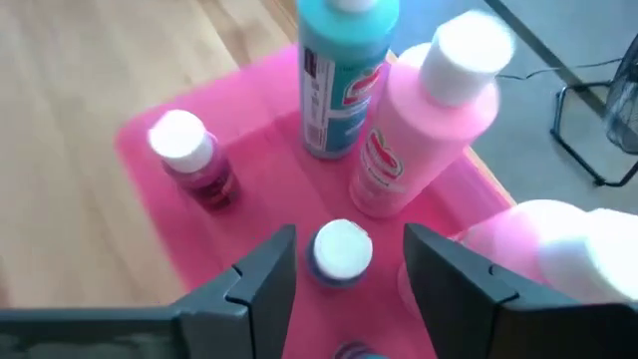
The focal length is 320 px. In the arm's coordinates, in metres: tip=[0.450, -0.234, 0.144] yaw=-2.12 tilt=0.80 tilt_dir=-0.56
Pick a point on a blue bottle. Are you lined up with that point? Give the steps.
Blue bottle: at (340, 252)
Where the gripper would land, going straight down: (347, 257)
Offset right in the image: about -0.003 m
Offset up in the image: about 0.002 m
Image right, in the arm's axes = (cos(yaw), sin(yaw)) = (cos(-2.12), sin(-2.12)) = (-0.522, -0.853)
Image up, in the arm's axes = (-sin(yaw), cos(yaw)) = (0.853, -0.522)
Move = offset right * image right + offset up * image up = -0.003 * (-0.522, -0.853) + 0.002 * (0.853, -0.522) = (0.003, 0.002) m
Target = tip + move = (0.450, -0.234) + (0.003, 0.002) = (0.453, -0.232) m
Distance to move = sqrt(0.003^2 + 0.002^2) = 0.004 m
Lined up (within 0.02 m)? 0.004 < 0.02, so yes
